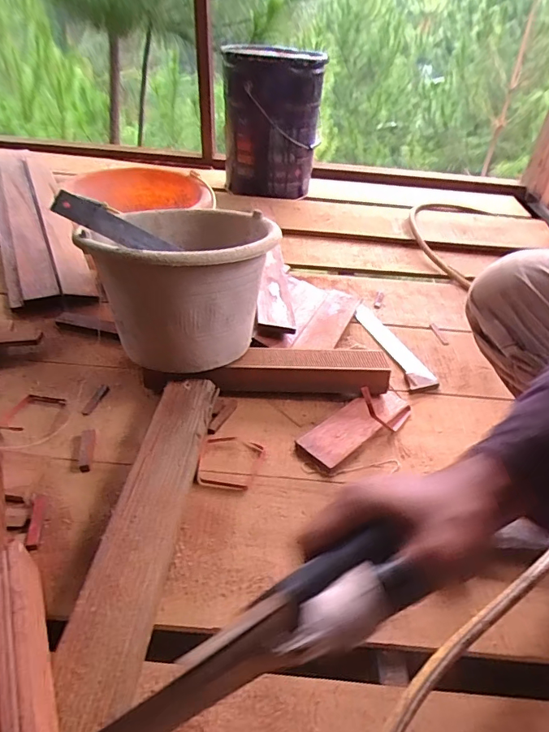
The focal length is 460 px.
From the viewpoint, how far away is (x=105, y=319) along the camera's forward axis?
87.4 cm

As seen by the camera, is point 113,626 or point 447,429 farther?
point 447,429

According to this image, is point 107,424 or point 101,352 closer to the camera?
point 107,424

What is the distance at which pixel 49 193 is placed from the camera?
131.3 centimetres

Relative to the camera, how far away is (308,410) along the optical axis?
0.71 metres

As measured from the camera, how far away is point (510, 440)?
0.951 feet

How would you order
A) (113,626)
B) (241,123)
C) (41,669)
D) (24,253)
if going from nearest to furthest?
(41,669)
(113,626)
(24,253)
(241,123)

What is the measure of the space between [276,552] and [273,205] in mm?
1057

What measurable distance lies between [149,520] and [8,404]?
341 mm

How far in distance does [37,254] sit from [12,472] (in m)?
0.62

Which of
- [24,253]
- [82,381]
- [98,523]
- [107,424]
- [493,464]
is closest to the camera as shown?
[493,464]

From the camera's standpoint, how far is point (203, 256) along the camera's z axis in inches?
21.25

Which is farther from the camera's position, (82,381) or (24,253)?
(24,253)

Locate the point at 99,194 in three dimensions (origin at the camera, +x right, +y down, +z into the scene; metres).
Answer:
(-0.372, -0.365, 0.977)

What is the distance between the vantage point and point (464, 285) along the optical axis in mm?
1085

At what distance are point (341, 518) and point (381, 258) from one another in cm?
98.6

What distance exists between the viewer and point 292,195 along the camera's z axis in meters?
1.45

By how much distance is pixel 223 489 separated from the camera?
0.58 metres

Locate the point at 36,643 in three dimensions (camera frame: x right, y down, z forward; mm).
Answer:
(-175, 204, 339)

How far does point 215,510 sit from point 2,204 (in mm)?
1080

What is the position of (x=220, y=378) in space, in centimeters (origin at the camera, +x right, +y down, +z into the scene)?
(-8.1, 1.9, 69.1)

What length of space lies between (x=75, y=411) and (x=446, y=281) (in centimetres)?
86.2

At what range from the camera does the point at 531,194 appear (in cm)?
166.3
